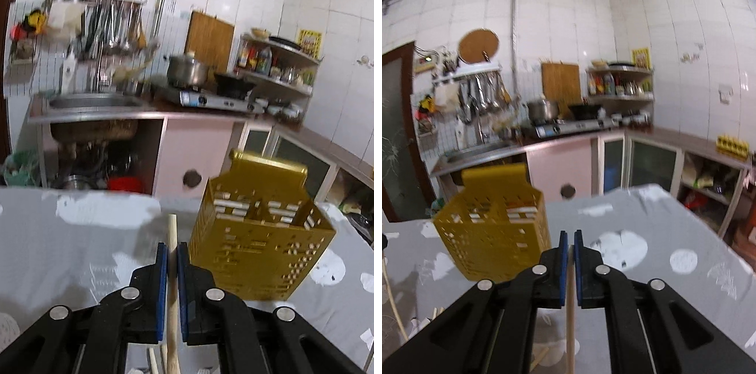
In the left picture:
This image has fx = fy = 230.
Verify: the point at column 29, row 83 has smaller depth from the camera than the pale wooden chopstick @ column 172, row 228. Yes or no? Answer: no
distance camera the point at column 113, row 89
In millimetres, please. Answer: Estimated at 1296 millimetres.
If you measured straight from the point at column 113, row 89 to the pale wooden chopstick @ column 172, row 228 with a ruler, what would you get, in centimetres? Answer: It's about 140.5 centimetres.
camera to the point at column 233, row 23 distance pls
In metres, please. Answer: 1.533 metres, roughly.
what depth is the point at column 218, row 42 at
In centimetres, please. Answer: Looks like 154.1 centimetres.
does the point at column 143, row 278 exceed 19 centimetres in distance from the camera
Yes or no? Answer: no
